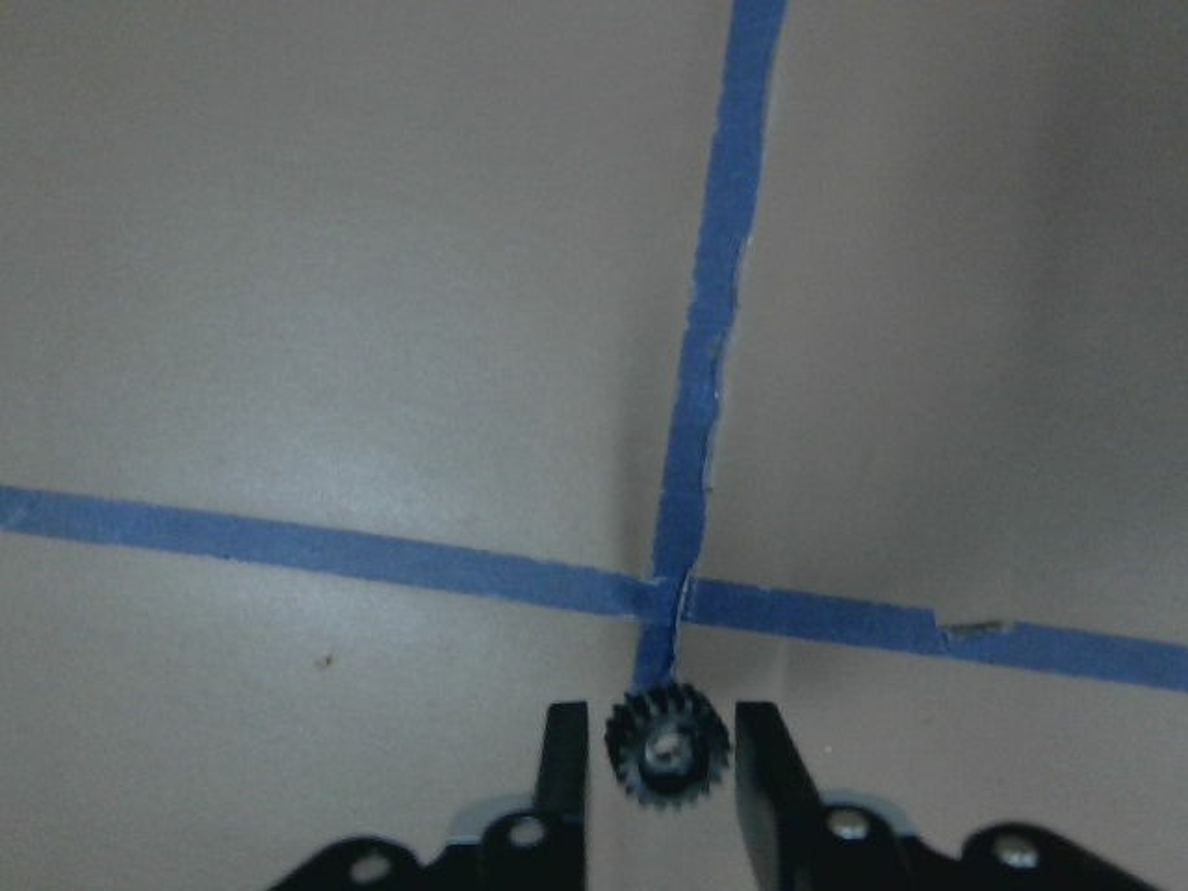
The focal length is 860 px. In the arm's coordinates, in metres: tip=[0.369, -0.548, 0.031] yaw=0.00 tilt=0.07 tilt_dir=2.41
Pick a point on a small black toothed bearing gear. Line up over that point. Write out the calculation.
Small black toothed bearing gear: at (669, 748)
Spot straight below the gripper: (661, 754)
Error right in the image ~ 0.002 m
Error up in the image ~ 0.001 m
Image right, in the arm's axes = (cos(yaw), sin(yaw)) = (cos(0.00), sin(0.00)) = (1.000, 0.000)
Image up, in the arm's axes = (-sin(yaw), cos(yaw)) = (0.000, 1.000)
Move = error right * image right + error up * image up = 0.002 * (1.000, 0.000) + 0.001 * (0.000, 1.000) = (0.002, 0.001) m
Target = tip + move = (0.369, -0.548) + (0.002, 0.001) = (0.371, -0.547) m
Distance to move = sqrt(0.002**2 + 0.001**2) = 0.002 m
Lined up before moving (within 0.02 m)? 0.002 < 0.02, so yes
